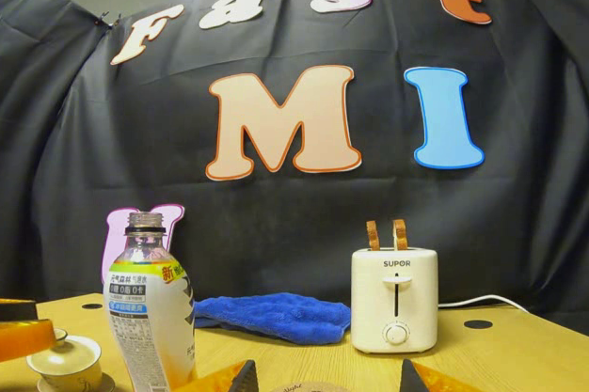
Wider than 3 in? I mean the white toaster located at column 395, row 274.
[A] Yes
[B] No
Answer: A
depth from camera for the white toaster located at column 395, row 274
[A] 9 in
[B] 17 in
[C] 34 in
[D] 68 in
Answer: B
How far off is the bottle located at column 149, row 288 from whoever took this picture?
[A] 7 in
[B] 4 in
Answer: A
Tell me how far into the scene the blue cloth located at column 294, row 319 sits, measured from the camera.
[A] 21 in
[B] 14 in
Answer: A
